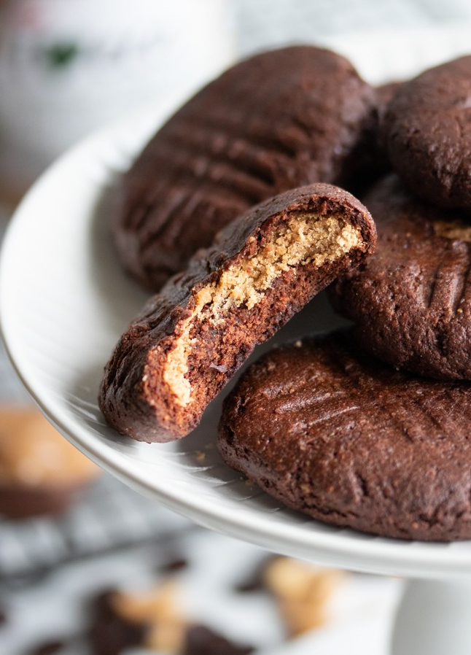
The chocolate cookie at x=228, y=307 sits 22 cm from the camera.
The camera sees the peanut butter filling at x=258, y=279 at a depth of 22 cm.
The scene depth at the spot at pixel x=68, y=287 is 27 cm.
